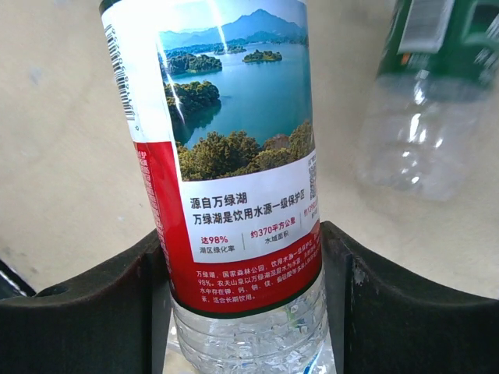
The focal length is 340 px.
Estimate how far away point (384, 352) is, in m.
0.075
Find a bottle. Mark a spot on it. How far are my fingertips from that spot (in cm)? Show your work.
Where the fingertips would meet: at (250, 227), depth ≈ 15.0 cm
Bottle: at (447, 37), depth ≈ 16.6 cm
Forward = object depth - fingertip depth = 16.6 - 15.0 = 1.6 cm
Right of the fingertips ≈ 9.9 cm
Down from the fingertips ≈ -9.3 cm
Total distance = sqrt(forward^2 + right^2 + down^2) = sqrt(1.6^2 + 9.9^2 + (-9.3)^2) = 13.7 cm
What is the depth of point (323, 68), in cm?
24.1
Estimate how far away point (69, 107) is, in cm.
29.6
